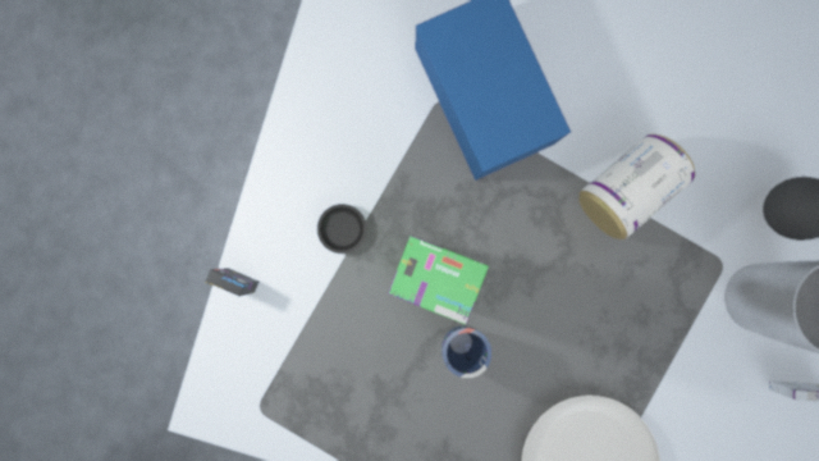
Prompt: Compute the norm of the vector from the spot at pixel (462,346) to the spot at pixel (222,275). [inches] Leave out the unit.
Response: 12

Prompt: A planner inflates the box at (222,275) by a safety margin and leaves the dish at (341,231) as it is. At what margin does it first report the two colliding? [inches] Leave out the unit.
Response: 4

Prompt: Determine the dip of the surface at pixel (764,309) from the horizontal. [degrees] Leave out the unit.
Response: 87

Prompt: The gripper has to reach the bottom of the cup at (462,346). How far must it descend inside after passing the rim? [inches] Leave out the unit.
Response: 3

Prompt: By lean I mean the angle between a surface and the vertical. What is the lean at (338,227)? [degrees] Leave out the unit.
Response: 90

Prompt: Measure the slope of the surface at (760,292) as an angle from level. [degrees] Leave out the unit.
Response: 87

